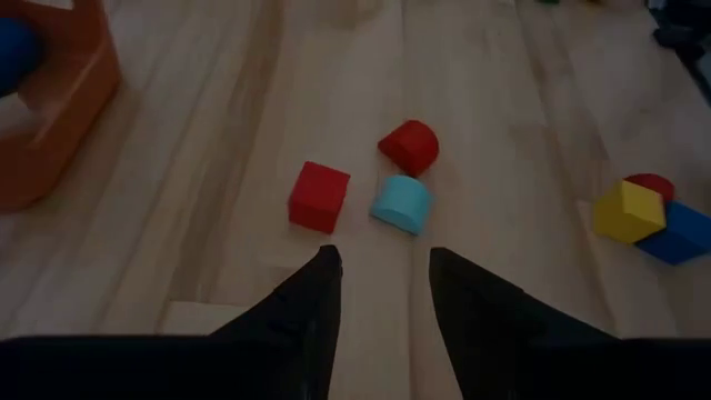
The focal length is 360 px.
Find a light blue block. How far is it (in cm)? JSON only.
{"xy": [401, 205], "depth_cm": 23.4}
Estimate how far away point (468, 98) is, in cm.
32.5
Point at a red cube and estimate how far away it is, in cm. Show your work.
Location: (319, 195)
Edge pixels: (306, 227), (328, 167)
Size in the image = sqrt((328 - 306)^2 + (227 - 167)^2) = 64 px
Physical size: about 4.1 cm
Depth = focal length * physical size / size in the image = 360 * 4.1 / 64 = 23.1 cm
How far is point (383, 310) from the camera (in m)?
0.216
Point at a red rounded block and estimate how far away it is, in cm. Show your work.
Location: (410, 145)
Edge pixels: (394, 129), (430, 165)
Size in the image = sqrt((430 - 394)^2 + (165 - 129)^2) = 51 px
Physical size: about 3.8 cm
Depth = focal length * physical size / size in the image = 360 * 3.8 / 51 = 26.8 cm
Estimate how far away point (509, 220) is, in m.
0.264
